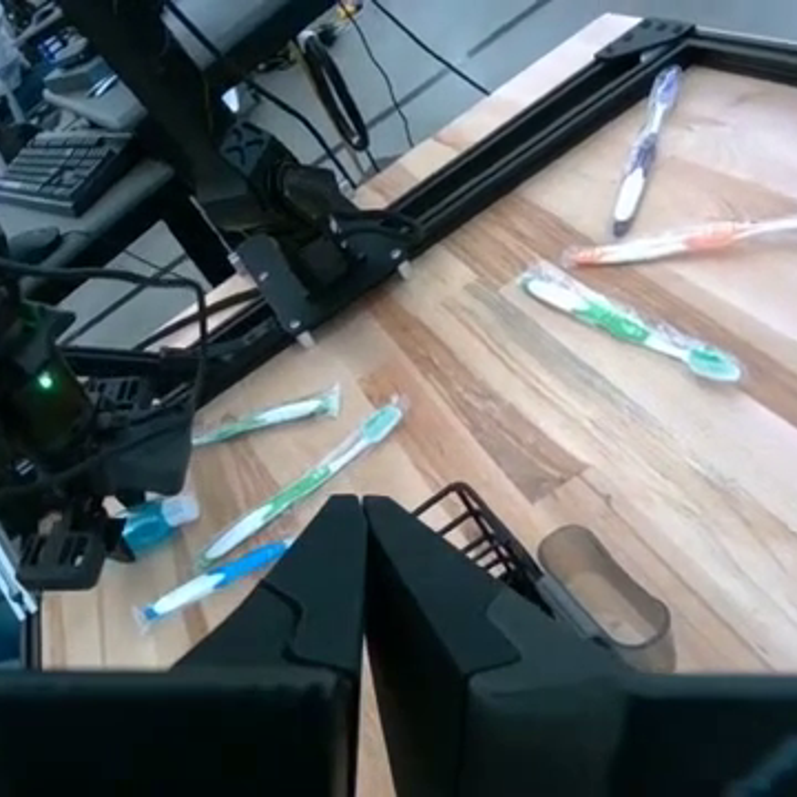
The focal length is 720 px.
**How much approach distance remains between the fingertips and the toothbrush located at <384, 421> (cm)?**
About 39.0cm.

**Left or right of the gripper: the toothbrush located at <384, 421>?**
right

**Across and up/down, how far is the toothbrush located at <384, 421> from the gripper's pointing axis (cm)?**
Right 5.4cm, down 14.2cm.

